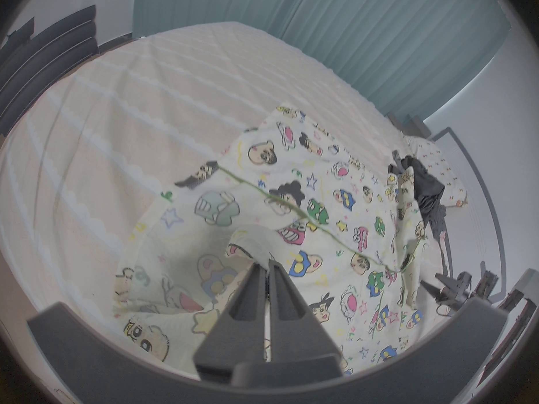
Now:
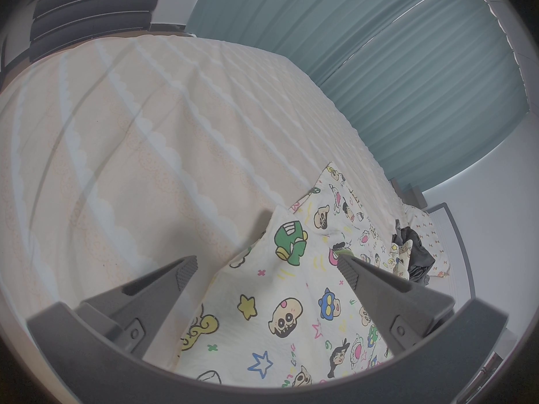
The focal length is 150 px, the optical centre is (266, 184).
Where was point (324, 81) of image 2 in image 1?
[284, 31]
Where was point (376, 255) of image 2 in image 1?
[365, 187]
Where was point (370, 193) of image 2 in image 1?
[351, 126]
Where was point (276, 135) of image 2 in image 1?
[206, 94]
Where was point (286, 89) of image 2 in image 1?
[228, 50]
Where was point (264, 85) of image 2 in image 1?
[199, 55]
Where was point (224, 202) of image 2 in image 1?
[148, 164]
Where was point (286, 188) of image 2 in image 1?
[215, 137]
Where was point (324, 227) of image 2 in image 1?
[272, 162]
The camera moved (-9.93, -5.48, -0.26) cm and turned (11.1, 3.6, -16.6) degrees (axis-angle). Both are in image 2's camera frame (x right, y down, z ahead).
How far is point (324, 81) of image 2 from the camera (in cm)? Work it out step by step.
Same point in image 1: (284, 31)
Lens distortion: too large to triangulate
Depth by eye ≈ 109.7 cm
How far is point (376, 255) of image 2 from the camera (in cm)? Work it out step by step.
Same point in image 1: (365, 187)
Lens distortion: too large to triangulate
Depth by eye ≈ 31.6 cm
